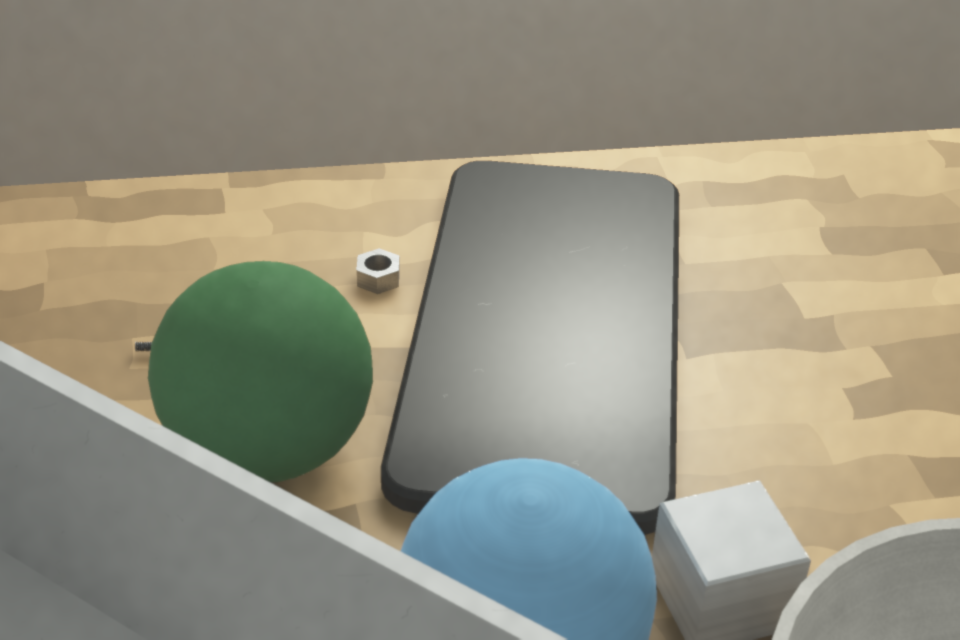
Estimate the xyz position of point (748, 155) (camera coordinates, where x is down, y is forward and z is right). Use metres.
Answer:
(-0.058, 0.489, 0.095)

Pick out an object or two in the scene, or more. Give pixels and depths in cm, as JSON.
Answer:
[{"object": "phone", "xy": [545, 335], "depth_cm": 39.7}, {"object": "ball", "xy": [262, 368], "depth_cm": 32.5}]

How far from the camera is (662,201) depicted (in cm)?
45.1

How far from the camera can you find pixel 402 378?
0.384 meters

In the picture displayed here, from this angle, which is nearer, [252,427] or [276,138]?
[252,427]

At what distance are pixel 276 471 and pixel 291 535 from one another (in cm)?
8.4

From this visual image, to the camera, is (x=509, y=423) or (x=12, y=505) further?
(x=509, y=423)

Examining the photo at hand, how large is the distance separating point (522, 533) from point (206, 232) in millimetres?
209

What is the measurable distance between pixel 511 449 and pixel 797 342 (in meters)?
0.103

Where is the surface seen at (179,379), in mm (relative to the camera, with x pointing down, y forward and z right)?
(14, 329, -72)

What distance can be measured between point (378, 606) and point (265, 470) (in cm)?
9.3

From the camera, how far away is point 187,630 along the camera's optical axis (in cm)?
30.3

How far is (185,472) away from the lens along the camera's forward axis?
0.266m

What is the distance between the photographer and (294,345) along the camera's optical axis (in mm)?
328

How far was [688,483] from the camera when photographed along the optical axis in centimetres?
36.4

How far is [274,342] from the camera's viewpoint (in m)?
0.326

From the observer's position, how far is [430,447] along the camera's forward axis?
0.361m

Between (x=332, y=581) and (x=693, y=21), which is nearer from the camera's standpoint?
(x=332, y=581)
